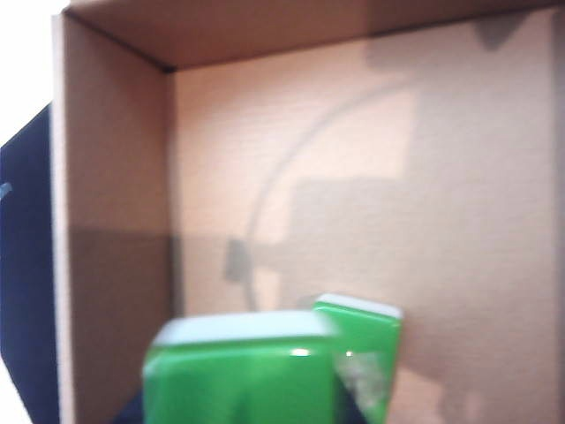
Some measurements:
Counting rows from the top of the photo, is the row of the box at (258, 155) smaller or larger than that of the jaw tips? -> Smaller.
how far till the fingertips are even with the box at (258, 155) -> 10.2 cm.
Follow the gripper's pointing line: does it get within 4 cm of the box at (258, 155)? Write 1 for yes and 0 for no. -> 1
